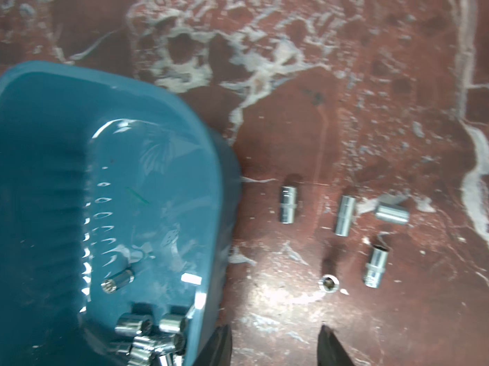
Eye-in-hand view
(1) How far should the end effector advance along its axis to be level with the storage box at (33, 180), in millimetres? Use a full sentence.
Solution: The approach-axis offset between the TCP and the storage box at (33, 180) is 101 mm.
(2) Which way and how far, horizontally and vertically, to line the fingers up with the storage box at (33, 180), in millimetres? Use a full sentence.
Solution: Centering the claw on the storage box at (33, 180) means moving it 180 mm to the left and 25 mm up.
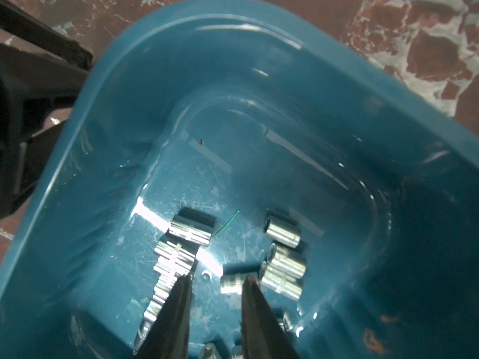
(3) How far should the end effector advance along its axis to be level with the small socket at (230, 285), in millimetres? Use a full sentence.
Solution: The approach-axis offset between the TCP and the small socket at (230, 285) is 27 mm.
